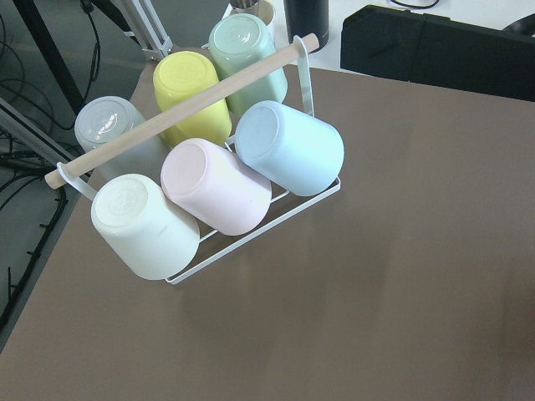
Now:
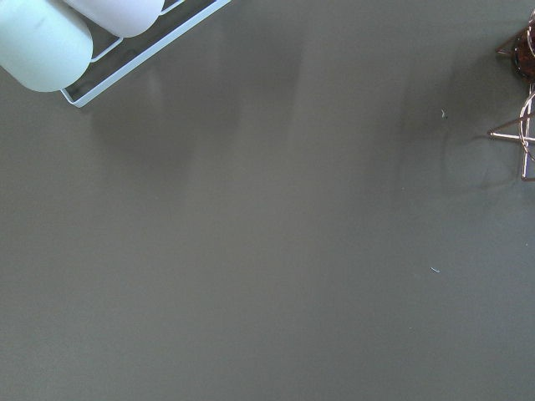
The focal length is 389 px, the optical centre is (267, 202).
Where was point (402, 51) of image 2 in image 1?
[495, 257]
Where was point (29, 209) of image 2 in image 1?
[107, 381]
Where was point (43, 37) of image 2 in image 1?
[162, 240]
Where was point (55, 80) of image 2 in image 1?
[163, 271]
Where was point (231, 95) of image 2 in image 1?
[317, 286]
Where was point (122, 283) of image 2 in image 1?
out of view
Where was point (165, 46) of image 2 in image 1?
[259, 235]
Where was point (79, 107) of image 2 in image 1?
[174, 284]
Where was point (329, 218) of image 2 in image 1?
out of view
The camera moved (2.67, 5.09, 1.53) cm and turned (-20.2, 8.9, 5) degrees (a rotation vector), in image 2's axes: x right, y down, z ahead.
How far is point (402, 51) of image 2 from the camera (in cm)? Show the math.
Match in image 1: (495, 257)
Lens distortion: small
With the camera's turn undone = (495, 257) rotated by (20.2, -8.9, -5) degrees = (421, 102)
Disparity in y = 102 - 51 = 51 px
Pixels from centre = 102 - 202 = -100 px
Depth = (focal length * move down - pixels from centre * move ahead) / disparity = (389 * 5.09 - (-100) * 1.53) / 51 = (1980.01 - (-153)) / 51 = 2133.01 / 51 = 41.8 cm
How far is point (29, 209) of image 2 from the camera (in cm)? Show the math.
Match in image 1: (107, 381)
Lens distortion: small
With the camera's turn undone = (107, 381) rotated by (20.2, -8.9, -5) degrees = (62, 255)
Disparity in y = 255 - 209 = 46 px
Pixels from centre = 255 - 202 = 53 px
Depth = (focal length * move down - pixels from centre * move ahead) / disparity = (389 * 5.09 - 53 * 1.53) / 46 = (1980.01 - 81.09) / 46 = 1898.92 / 46 = 41.3 cm
